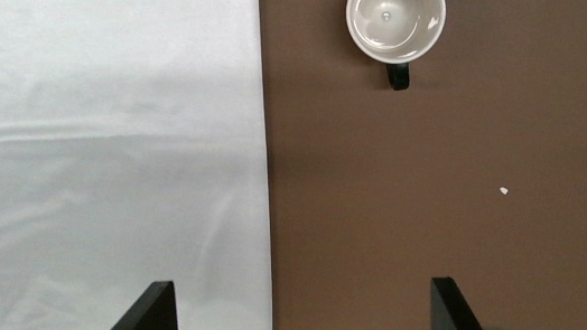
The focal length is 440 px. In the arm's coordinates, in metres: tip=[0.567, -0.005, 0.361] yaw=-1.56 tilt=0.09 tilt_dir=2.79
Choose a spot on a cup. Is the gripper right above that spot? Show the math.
Cup: at (396, 0)
Going straight down, the gripper lands at: (330, 117)
Offset right in the image ≈ 0.075 m
Offset up in the image ≈ 0.135 m
Image right, in the arm's axes = (cos(yaw), sin(yaw)) = (cos(-1.56), sin(-1.56)) = (0.011, -1.000)
Image up, in the arm's axes = (-sin(yaw), cos(yaw)) = (1.000, 0.011)
Move = offset right × image right + offset up × image up = 0.075 × (0.011, -1.000) + 0.135 × (1.000, 0.011) = (0.136, -0.074) m
Goal = tip + move = (0.567, -0.005) + (0.136, -0.074) = (0.703, -0.079) m
Distance to move = √(0.136² + (-0.074)²) = 0.155 m
Lined up (within 0.02 m)? 0.155 ≥ 0.02, so no
